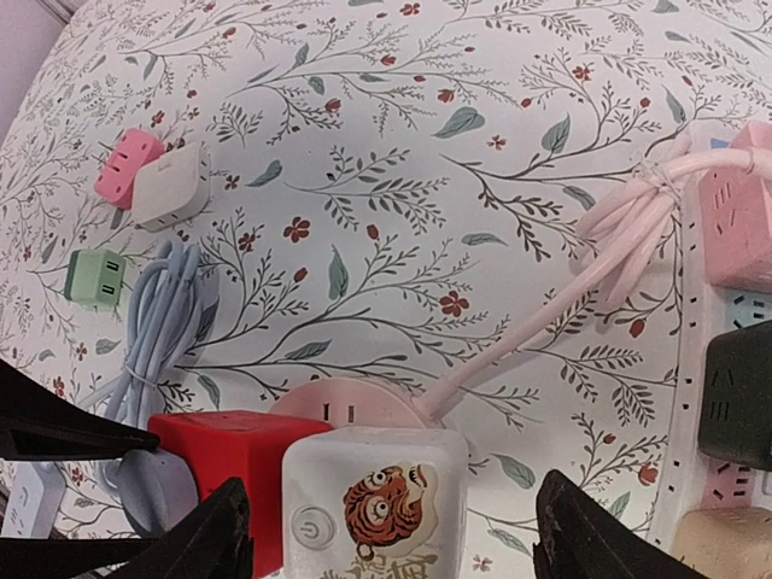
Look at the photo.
- In an unaltered print of this photo, which half, right or left, should you tell a friend to check for the green adapter at x=94, y=272?
- left
- Would pulling the green adapter at x=94, y=272 toward the red socket cube at x=239, y=443 mean dragging it to the left in the image?
- no
- Would a small pan to the right move the red socket cube at x=239, y=443 closer to the edge of the picture?
- yes
- Would a stick that only spans the distance from the camera to the red socket cube at x=239, y=443 be long enough to touch the green adapter at x=94, y=272 from the camera?
- no
